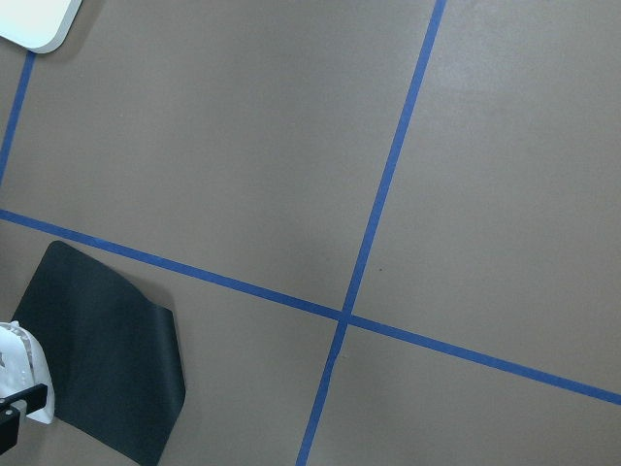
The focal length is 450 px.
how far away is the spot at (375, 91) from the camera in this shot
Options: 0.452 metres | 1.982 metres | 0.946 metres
0.452 metres

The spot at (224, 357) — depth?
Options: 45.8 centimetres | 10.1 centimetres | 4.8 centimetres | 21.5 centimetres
45.8 centimetres

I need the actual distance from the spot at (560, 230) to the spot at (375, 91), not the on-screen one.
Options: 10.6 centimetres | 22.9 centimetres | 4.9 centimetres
22.9 centimetres

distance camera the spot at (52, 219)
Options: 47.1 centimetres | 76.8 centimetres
47.1 centimetres

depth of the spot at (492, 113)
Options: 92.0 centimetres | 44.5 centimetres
44.5 centimetres

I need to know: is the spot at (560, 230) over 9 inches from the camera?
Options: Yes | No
Yes

